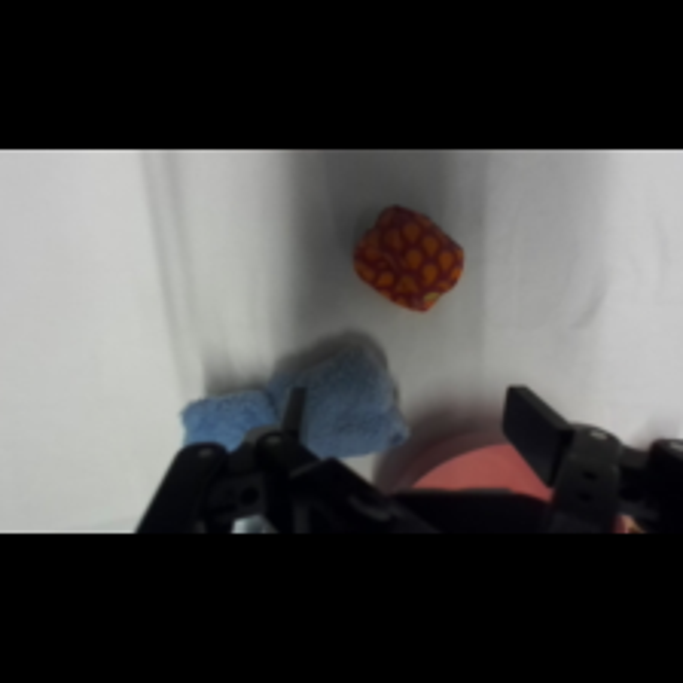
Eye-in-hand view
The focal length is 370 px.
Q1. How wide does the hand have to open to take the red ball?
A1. 6.4 centimetres

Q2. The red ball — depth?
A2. 23.0 centimetres

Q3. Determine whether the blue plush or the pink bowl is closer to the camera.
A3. the blue plush

